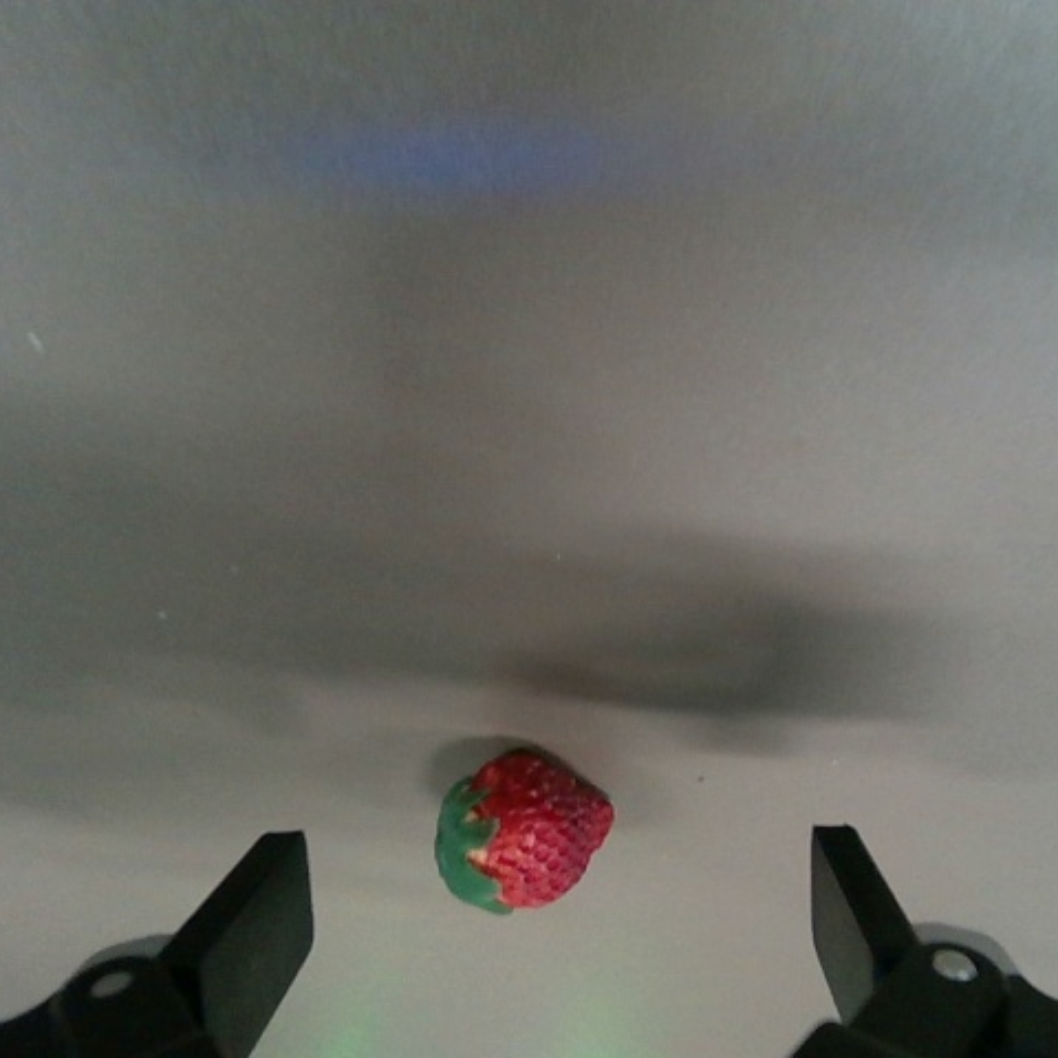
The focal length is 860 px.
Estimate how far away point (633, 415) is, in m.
0.137
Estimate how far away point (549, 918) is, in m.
0.230
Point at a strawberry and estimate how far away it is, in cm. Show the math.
Pixel: (521, 827)
Edge pixels: (471, 903), (560, 763)
Apparent size = √((560 - 471)² + (903 - 763)²) = 166 px
Real size ≈ 3.4 cm
Depth = focal length × real size / apparent size = 860 × 3.4 / 166 = 17.6 cm
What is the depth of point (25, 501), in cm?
15.6
